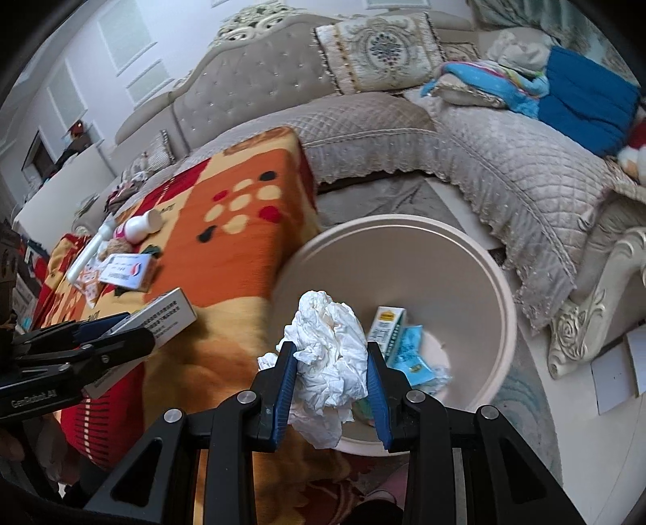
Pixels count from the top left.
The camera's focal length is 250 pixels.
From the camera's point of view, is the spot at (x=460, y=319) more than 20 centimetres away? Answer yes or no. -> Yes
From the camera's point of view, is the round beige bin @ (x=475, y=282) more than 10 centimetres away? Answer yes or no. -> Yes
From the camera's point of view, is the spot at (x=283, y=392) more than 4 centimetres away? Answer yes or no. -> Yes
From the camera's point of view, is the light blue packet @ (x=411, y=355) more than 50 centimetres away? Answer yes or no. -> No
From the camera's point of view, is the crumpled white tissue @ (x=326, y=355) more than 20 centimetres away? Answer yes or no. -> No
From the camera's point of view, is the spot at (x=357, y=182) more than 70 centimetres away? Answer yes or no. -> Yes
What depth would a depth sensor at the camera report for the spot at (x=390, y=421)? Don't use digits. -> Seven centimetres
